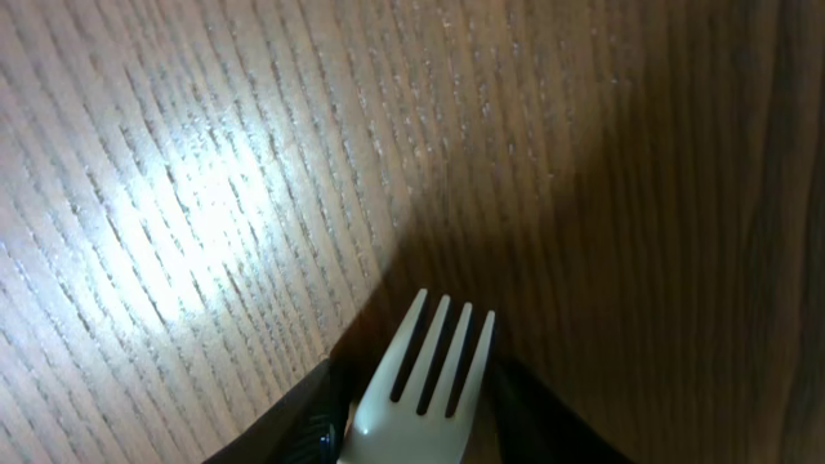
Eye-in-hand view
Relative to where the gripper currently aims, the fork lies 2 mm to the left and 2 mm down.
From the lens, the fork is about 84 mm away.
